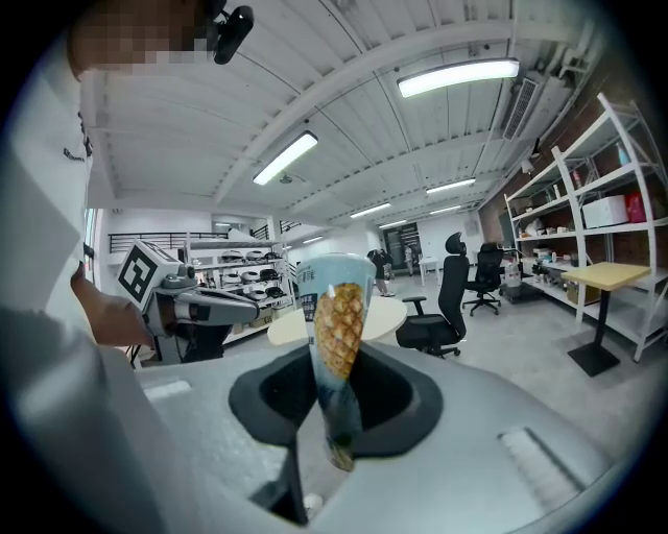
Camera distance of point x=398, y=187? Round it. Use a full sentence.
The camera is separated from point x=398, y=187 by 370 centimetres.
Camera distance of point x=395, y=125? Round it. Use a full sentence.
The camera is separated from point x=395, y=125 by 169 centimetres.
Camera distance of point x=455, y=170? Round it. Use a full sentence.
The camera is separated from point x=455, y=170 by 292 centimetres.
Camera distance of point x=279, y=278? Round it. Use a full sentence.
The camera is separated from point x=279, y=278 by 306 centimetres.
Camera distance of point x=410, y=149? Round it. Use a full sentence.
The camera is separated from point x=410, y=149 by 222 centimetres.
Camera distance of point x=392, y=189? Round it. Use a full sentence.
The camera is separated from point x=392, y=189 by 381 centimetres.
